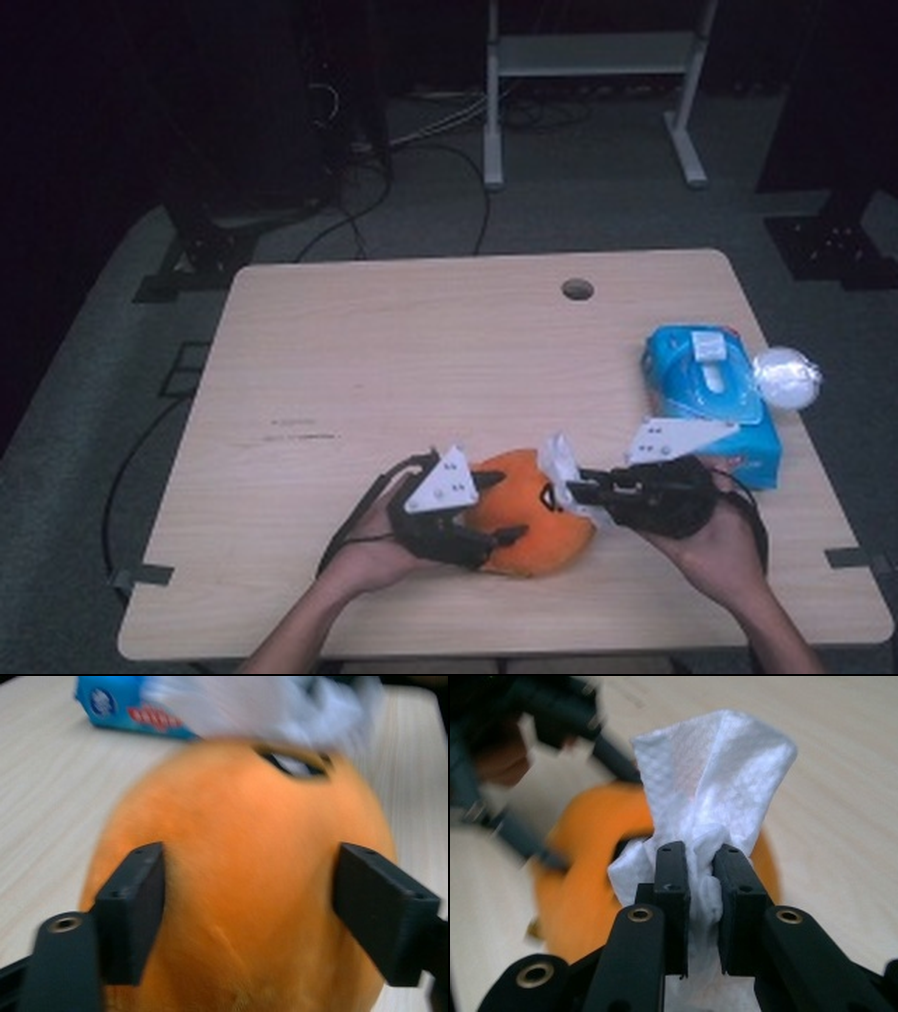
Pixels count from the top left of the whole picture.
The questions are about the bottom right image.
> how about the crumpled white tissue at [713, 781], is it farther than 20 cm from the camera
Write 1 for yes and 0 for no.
0
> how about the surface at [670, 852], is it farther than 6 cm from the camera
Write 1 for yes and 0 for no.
1
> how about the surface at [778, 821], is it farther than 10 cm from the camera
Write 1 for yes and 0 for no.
1
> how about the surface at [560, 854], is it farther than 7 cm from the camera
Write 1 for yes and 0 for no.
1
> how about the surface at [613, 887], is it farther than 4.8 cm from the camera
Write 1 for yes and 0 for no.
1
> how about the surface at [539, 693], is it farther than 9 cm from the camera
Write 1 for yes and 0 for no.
1
